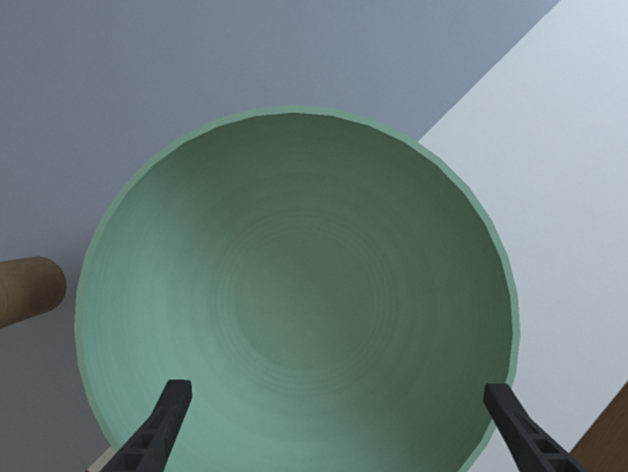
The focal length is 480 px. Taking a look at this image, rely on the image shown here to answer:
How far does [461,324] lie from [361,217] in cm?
7.1

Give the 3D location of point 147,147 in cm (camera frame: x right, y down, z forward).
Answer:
(-9.0, -4.8, 26.2)

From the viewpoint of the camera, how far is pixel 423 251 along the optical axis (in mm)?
238

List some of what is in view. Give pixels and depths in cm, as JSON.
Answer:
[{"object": "cylinder", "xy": [25, 289], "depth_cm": 23.3}, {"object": "bowl", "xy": [299, 301], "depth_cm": 25.9}]

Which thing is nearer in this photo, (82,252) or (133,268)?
(133,268)

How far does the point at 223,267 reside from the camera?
25.8 cm

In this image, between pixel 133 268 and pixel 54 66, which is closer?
pixel 133 268

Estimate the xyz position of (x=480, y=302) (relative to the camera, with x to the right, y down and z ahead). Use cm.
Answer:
(7.4, 2.9, 21.6)

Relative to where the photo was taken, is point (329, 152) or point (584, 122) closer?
point (329, 152)

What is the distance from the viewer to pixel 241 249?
25.7cm

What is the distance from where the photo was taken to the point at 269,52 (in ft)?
0.84

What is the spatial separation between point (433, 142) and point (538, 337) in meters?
0.12

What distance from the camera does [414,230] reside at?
23.7 cm

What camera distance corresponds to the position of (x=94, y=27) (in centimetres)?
26.0

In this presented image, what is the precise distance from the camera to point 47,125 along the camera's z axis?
0.26 metres

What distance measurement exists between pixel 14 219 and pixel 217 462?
0.17 metres

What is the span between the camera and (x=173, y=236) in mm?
238

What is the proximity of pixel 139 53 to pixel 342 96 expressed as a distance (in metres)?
0.11
